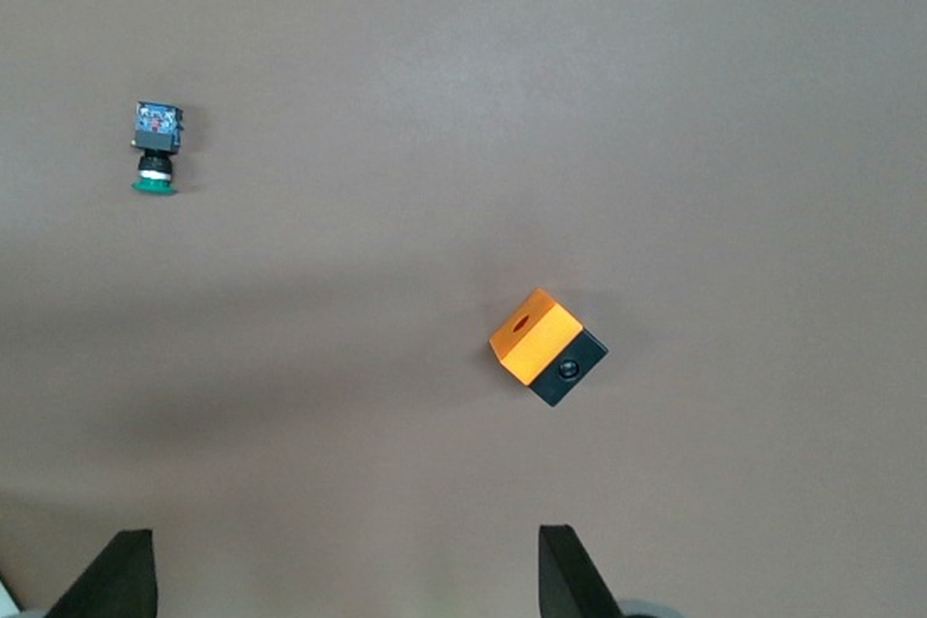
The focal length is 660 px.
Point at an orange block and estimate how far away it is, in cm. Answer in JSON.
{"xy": [542, 326], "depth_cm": 56.3}
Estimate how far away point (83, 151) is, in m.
0.61
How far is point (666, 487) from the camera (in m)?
0.68
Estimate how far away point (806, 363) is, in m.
0.65
